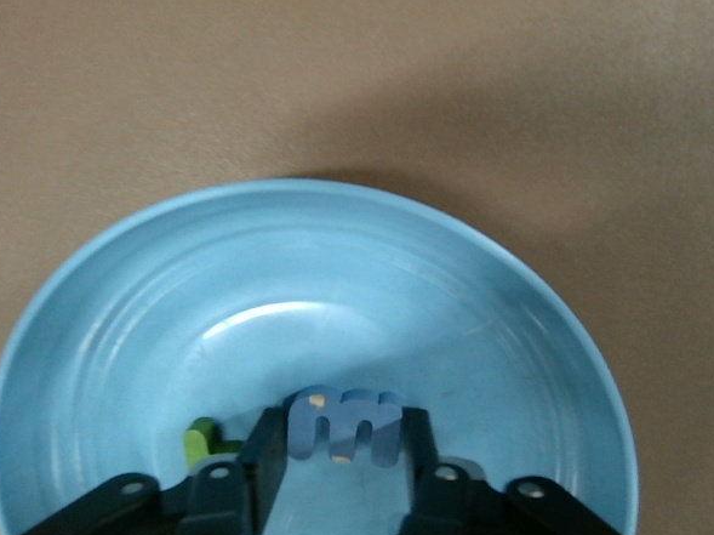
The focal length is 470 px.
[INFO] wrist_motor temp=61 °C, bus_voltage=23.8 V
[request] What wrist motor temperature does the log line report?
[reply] The log line reports a wrist motor temperature of 61 °C.
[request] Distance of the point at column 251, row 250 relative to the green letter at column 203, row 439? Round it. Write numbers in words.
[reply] seven centimetres
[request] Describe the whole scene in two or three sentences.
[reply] A round light blue plate sits on a plain tan surface, with a soft shadow beside it. Black gripper fingers reach in from the bottom edge and hold a blue piece shaped like a letter m over the plate. A small bright green piece is partly visible behind the left finger.
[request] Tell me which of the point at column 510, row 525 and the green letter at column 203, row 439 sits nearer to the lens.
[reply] the point at column 510, row 525
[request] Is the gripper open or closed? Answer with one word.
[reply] Closed
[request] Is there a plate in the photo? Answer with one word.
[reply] Yes
